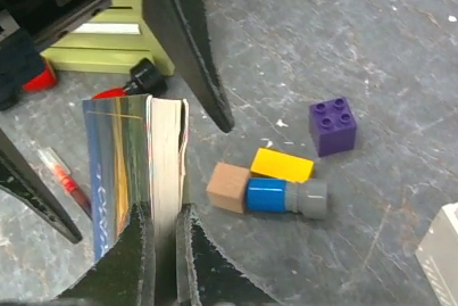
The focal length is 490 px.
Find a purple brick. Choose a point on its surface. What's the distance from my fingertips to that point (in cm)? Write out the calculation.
Where the fingertips would meet: at (169, 214), depth ≈ 15.0 cm
Purple brick: at (332, 125), depth ≈ 40.8 cm
Ahead = object depth − fingertip depth = 40.8 − 15.0 = 25.8 cm
Right of the fingertips ≈ 13.3 cm
Down from the fingertips ≈ -4.4 cm
Straight-line distance = √(ahead² + right² + down²) = √(25.8² + 13.3² + (-4.4)²) = 29.4 cm
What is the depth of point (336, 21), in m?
0.514
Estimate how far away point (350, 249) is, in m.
0.393
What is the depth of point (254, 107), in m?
0.483
